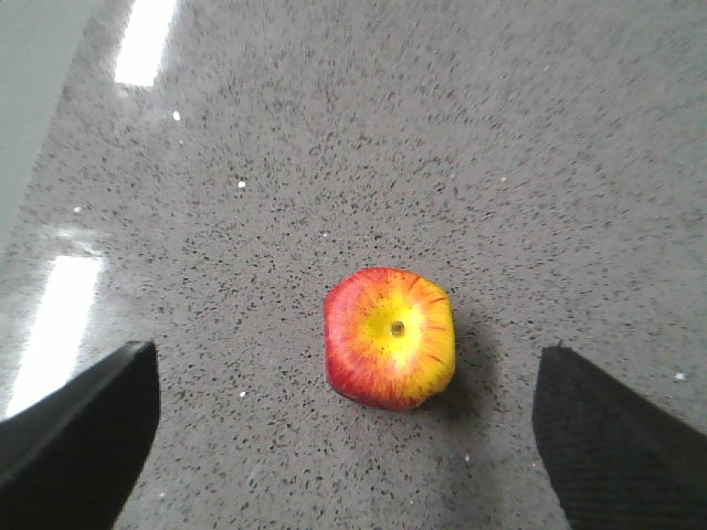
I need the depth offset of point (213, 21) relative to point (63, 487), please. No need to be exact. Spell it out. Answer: three hundred nine millimetres
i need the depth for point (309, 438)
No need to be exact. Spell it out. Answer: two hundred eighty-five millimetres
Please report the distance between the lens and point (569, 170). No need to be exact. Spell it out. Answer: three hundred fifty-six millimetres
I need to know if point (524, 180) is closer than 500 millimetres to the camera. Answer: yes
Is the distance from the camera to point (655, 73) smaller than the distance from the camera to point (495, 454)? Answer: no
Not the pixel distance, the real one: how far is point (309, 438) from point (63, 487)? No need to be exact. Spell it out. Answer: two hundred fourteen millimetres
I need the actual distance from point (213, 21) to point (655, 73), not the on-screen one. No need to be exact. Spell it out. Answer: three hundred seventeen millimetres
